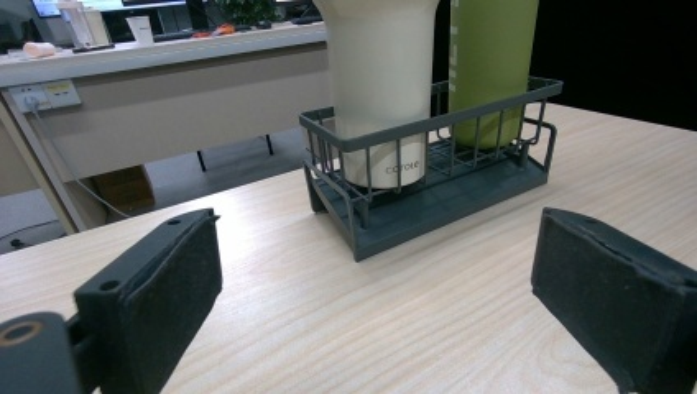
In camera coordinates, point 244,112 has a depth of 1.51 metres.
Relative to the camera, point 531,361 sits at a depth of 0.20 metres.
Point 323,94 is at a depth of 1.66 metres.
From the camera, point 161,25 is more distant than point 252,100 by 2.07 metres.
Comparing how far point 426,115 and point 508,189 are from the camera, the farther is point 508,189.
